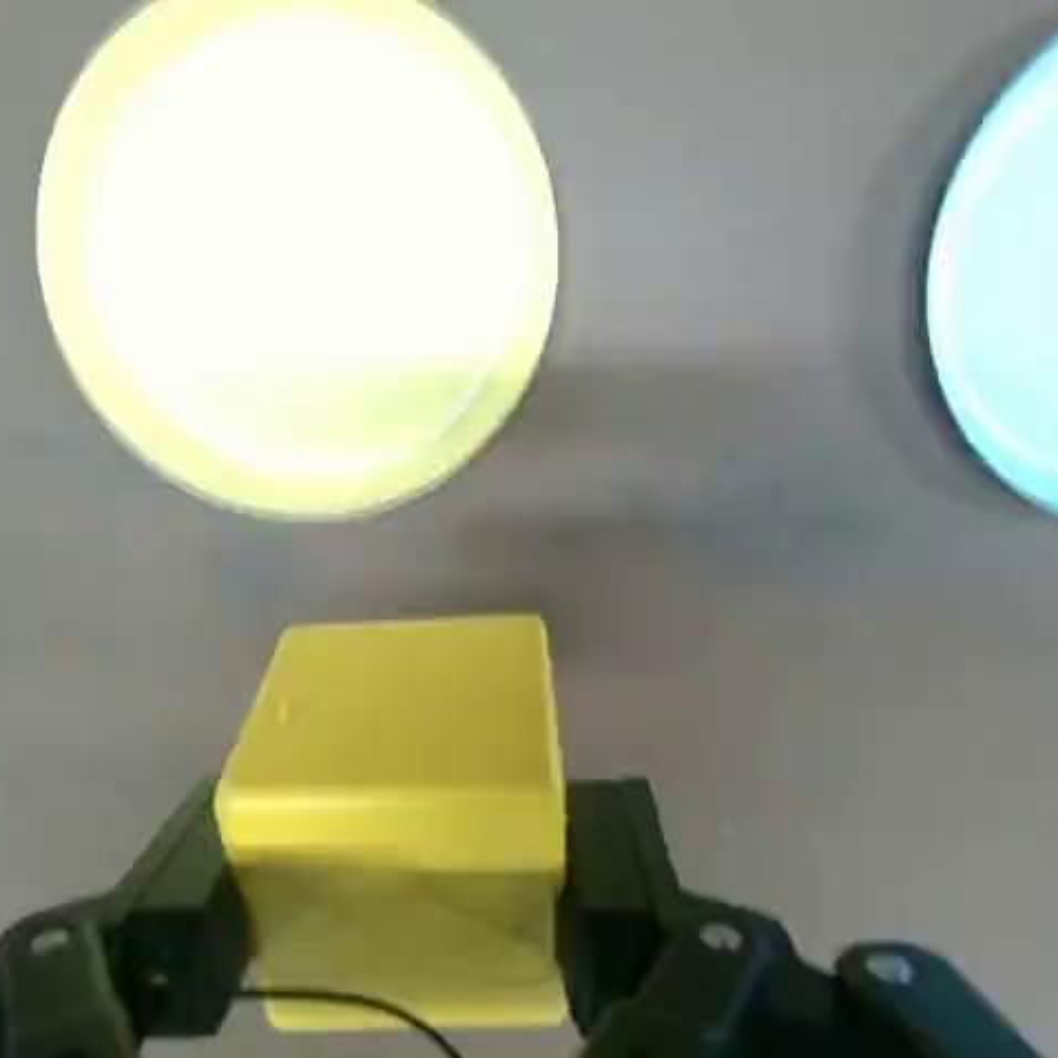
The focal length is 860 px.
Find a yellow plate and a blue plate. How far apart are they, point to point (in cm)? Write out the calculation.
Yellow plate: pixel (299, 220), depth ≈ 30.9 cm
Blue plate: pixel (1052, 271), depth ≈ 31.1 cm
Offset across the image ≈ 27.6 cm
Depth offset = 31.1 − 30.9 = 0.2 cm
Straight-line distance = √(offset across the image² + depth offset²) = √(27.6² + 0.2²) = 27.6 cm
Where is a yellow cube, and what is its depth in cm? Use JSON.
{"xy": [392, 813], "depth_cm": 11.3}
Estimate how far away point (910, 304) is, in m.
0.318
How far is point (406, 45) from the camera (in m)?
0.290
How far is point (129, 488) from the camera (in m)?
0.342
